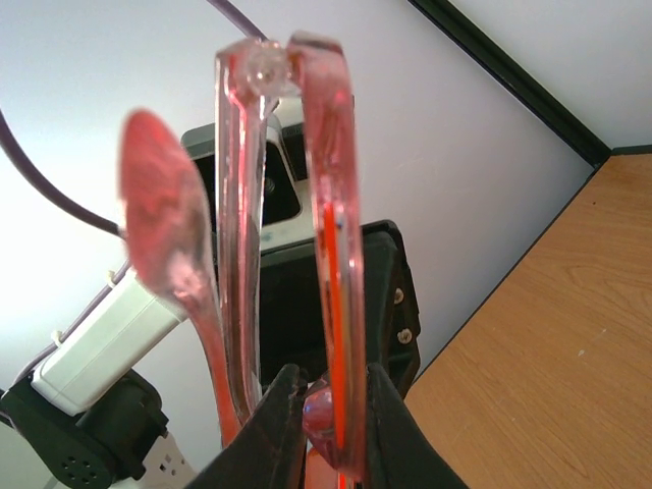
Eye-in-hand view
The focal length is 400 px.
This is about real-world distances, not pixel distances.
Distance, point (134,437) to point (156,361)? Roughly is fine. about 37 centimetres
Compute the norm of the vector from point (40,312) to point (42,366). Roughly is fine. about 44 centimetres
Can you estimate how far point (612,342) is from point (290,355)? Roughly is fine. about 40 centimetres
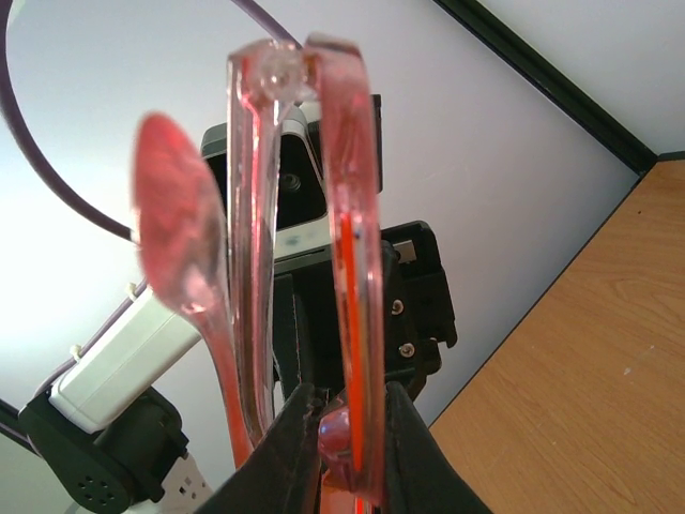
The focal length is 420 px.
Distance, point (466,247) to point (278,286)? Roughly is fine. about 59 centimetres
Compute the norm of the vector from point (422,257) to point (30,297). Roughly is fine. about 76 centimetres
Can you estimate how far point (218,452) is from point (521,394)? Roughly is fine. about 54 centimetres
